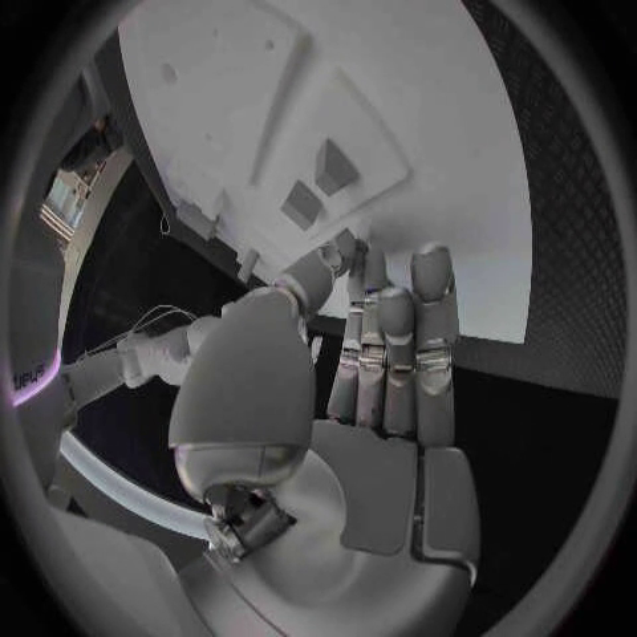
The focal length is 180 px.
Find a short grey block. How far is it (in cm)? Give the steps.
Pixel: (301, 205)
Edges: (289, 193), (315, 219)
Apparent span = sqrt((315 - 289)^2 + (219 - 193)^2) = 37 px
Real span: about 2.1 cm
Distance from the camera = focal length * real span / apparent span = 180 * 2.1 / 37 = 10.2 cm
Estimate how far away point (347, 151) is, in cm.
7.0
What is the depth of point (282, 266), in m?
0.234
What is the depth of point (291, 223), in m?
0.150
